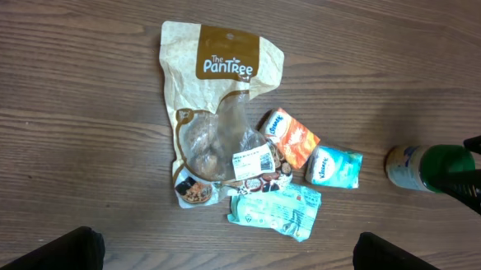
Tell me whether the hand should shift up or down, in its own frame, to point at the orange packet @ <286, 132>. Down
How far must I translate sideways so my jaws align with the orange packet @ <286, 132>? Right: 7.8 cm
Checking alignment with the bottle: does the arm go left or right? Right
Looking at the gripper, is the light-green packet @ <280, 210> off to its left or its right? Right
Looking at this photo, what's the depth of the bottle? Approximately 36.5 cm
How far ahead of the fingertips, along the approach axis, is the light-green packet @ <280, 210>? Approximately 20.5 cm
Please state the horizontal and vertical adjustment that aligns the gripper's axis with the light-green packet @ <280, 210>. Right: 7.1 cm / down: 15.1 cm
